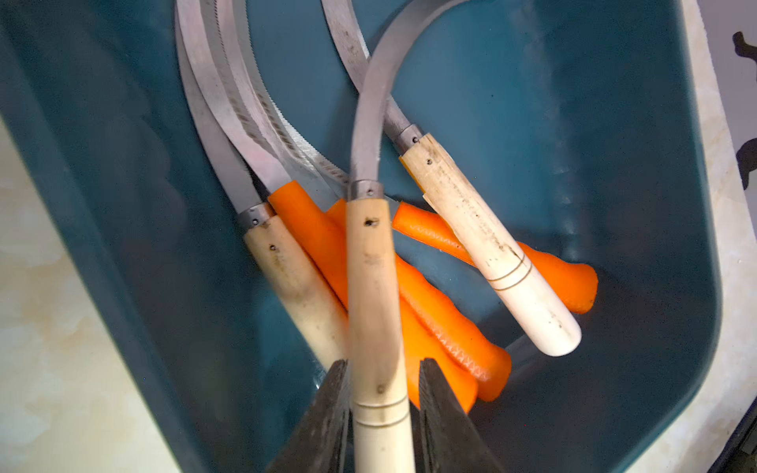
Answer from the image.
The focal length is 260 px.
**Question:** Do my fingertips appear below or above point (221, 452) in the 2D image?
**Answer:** above

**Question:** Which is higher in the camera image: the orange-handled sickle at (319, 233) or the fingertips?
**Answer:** the orange-handled sickle at (319, 233)

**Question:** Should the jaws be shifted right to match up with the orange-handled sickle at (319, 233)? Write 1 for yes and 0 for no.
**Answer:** 0

